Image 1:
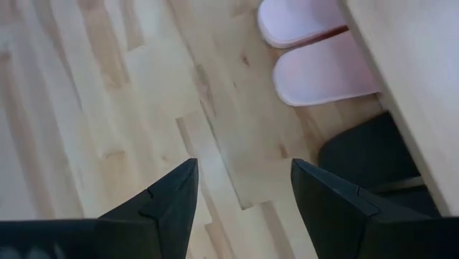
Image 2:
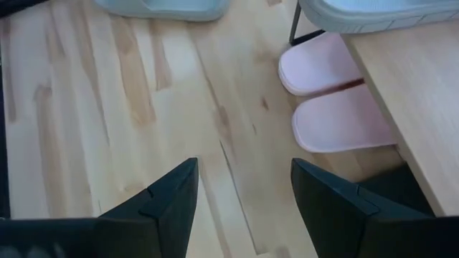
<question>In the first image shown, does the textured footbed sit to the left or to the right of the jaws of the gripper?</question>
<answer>Right.</answer>
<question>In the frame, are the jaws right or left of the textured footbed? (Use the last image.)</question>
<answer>Left.</answer>
